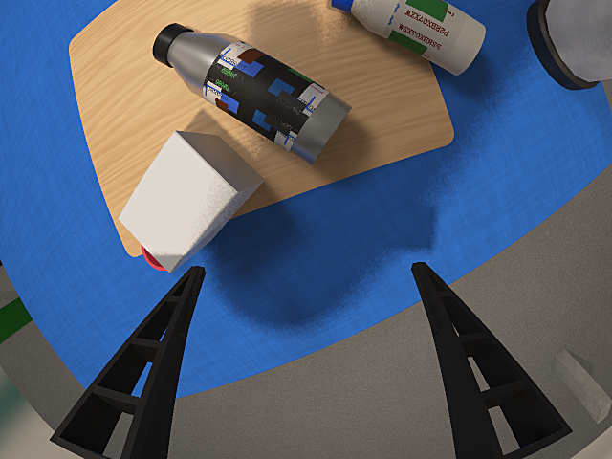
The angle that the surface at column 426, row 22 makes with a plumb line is 62°.
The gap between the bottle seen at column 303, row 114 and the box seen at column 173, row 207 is 1.8 cm.
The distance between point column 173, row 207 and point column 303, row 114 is 8.3 cm.
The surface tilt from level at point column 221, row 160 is 90°.
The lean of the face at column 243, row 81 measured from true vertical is 86°.
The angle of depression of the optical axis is 74°.
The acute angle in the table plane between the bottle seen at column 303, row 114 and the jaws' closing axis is 35°.
